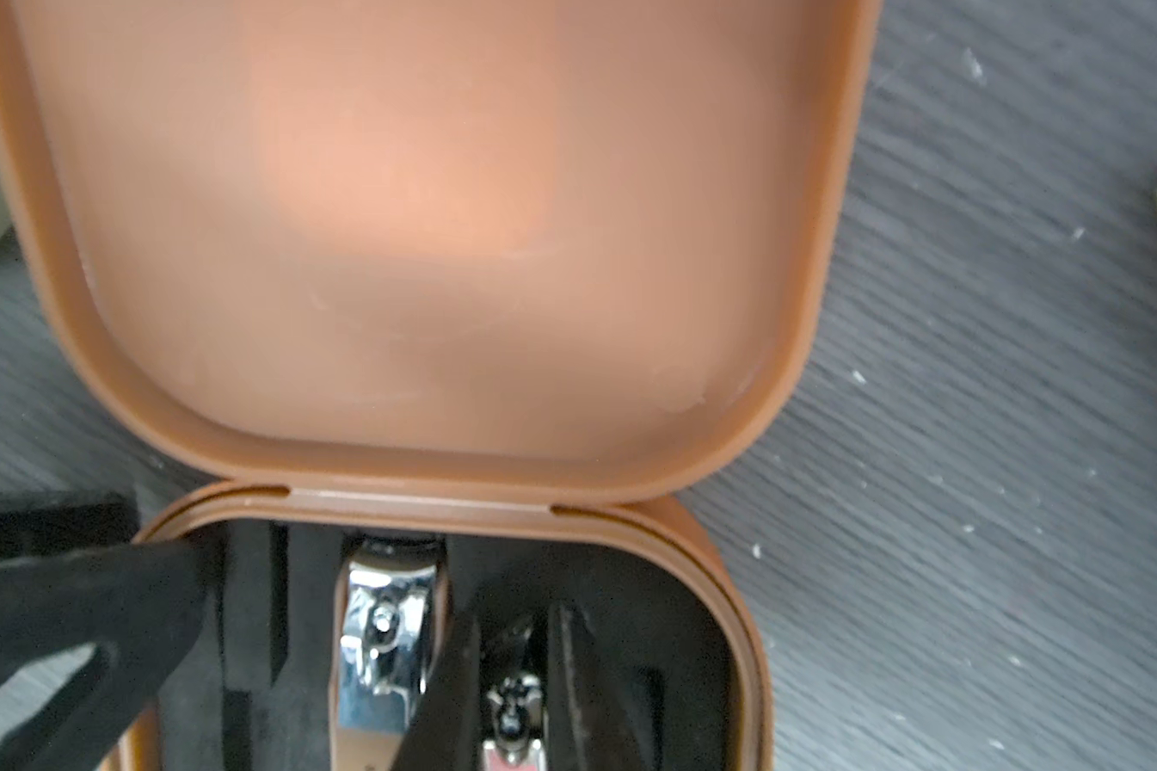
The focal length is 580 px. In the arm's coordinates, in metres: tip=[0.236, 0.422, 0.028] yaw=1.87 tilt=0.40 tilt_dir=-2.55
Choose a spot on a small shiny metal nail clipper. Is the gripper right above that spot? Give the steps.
Small shiny metal nail clipper: at (510, 714)
Going straight down, the gripper lands at: (538, 635)
Error right in the image ≈ -0.003 m
Error up in the image ≈ -0.006 m
Image right, in the arm's axes = (cos(yaw), sin(yaw)) = (cos(1.87), sin(1.87)) = (-0.295, 0.956)
Image up, in the arm's axes = (-sin(yaw), cos(yaw)) = (-0.956, -0.295)
Move = error right × image right + error up × image up = -0.003 × (-0.295, 0.956) + (-0.006) × (-0.956, -0.295) = (0.007, -0.001) m
Goal = tip + move = (0.236, 0.422) + (0.007, -0.001) = (0.243, 0.421) m
Distance to move = √(0.007² + (-0.001)²) = 0.007 m
Lined up (within 0.02 m)? 0.007 < 0.02, so yes
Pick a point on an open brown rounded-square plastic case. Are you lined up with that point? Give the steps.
Open brown rounded-square plastic case: at (409, 143)
Going straight down, the gripper lands at: (538, 635)
Error right in the image ≈ -0.016 m
Error up in the image ≈ 0.072 m
Image right, in the arm's axes = (cos(yaw), sin(yaw)) = (cos(1.87), sin(1.87)) = (-0.295, 0.956)
Image up, in the arm's axes = (-sin(yaw), cos(yaw)) = (-0.956, -0.295)
Move = error right × image right + error up × image up = -0.016 × (-0.295, 0.956) + 0.072 × (-0.956, -0.295) = (-0.064, -0.037) m
Goal = tip + move = (0.236, 0.422) + (-0.064, -0.037) = (0.172, 0.385) m
Distance to move = √((-0.064)² + (-0.037)²) = 0.074 m
Lined up (within 0.02 m)? 0.074 ≥ 0.02, so no
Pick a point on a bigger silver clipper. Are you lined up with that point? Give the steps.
Bigger silver clipper: at (390, 635)
Going straight down, the gripper lands at: (538, 635)
Error right in the image ≈ -0.022 m
Error up in the image ≈ 0.004 m
Image right, in the arm's axes = (cos(yaw), sin(yaw)) = (cos(1.87), sin(1.87)) = (-0.295, 0.956)
Image up, in the arm's axes = (-sin(yaw), cos(yaw)) = (-0.956, -0.295)
Move = error right × image right + error up × image up = -0.022 × (-0.295, 0.956) + 0.004 × (-0.956, -0.295) = (0.003, -0.022) m
Goal = tip + move = (0.236, 0.422) + (0.003, -0.022) = (0.239, 0.400) m
Distance to move = √(0.003² + (-0.022)²) = 0.022 m
Lined up (within 0.02 m)? 0.022 ≥ 0.02, so no
